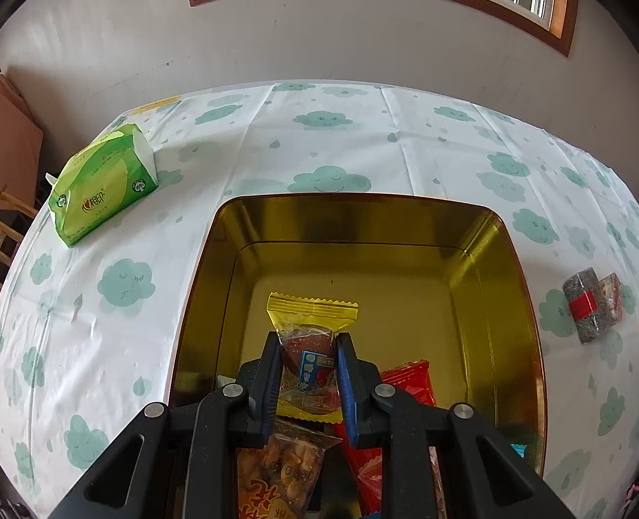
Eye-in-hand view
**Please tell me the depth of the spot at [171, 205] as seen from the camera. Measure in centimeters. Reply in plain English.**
Looking through the camera, the spot at [171, 205] is about 22 cm away.

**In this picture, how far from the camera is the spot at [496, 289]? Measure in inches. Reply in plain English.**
Seen from the camera, the spot at [496, 289] lies at a depth of 6 in.

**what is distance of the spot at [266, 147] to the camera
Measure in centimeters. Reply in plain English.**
In this image, the depth of the spot at [266, 147] is roughly 25 cm.

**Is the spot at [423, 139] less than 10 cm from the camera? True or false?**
False.

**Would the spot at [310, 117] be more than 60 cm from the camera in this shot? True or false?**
False.

